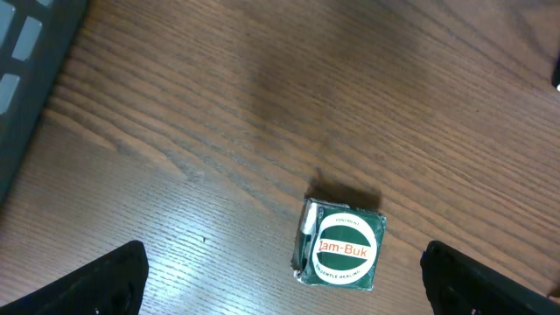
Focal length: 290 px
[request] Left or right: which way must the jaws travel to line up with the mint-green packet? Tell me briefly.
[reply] To line up with the mint-green packet, the gripper must shift right.
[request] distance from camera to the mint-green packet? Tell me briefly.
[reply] The mint-green packet lies at roughly 0.217 m from the camera.
